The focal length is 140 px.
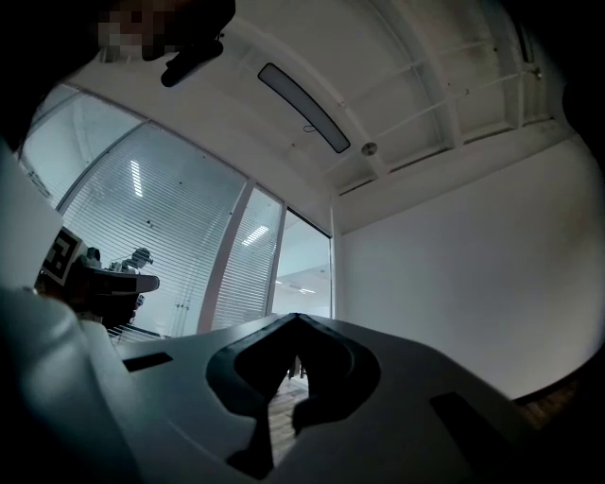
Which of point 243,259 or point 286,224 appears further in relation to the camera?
point 286,224

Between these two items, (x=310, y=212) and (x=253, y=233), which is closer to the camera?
(x=253, y=233)

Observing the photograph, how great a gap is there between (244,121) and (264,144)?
1.488 feet

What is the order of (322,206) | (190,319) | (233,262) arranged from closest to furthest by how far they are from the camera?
(190,319) < (233,262) < (322,206)

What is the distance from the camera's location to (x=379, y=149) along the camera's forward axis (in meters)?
2.039

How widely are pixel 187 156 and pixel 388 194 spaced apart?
9.147 ft

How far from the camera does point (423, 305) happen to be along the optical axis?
46.12 inches

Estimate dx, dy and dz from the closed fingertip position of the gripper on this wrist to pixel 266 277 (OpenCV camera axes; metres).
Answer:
(-0.278, 0.233, 1.021)

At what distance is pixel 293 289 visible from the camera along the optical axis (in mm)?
1388

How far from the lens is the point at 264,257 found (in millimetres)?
1177

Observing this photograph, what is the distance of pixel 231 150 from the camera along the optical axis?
4.092 feet

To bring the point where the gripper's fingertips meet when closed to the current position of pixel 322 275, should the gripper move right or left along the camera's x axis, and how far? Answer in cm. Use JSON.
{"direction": "right", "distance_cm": 28.2}

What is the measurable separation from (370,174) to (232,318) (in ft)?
10.398

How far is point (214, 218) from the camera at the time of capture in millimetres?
955

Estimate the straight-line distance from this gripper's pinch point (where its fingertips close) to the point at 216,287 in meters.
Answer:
0.927

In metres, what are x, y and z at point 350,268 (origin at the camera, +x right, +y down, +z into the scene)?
(0.716, 0.387, 2.001)

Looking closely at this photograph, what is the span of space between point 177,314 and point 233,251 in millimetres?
562

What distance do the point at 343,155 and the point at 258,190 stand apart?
1.829 m

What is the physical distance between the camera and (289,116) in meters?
1.764

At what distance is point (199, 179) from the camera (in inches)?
36.89

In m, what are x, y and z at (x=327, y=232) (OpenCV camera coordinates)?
(0.387, -0.152, 2.065)

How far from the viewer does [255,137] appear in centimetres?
159.7

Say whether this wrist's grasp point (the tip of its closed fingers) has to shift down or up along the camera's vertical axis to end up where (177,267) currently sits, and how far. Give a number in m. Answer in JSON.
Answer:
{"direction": "down", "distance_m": 0.102}

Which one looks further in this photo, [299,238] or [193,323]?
[299,238]

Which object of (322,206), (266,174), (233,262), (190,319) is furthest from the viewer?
(322,206)

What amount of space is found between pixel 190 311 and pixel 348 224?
2559mm

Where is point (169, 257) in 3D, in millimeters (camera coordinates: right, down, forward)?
(-796, 92, 683)
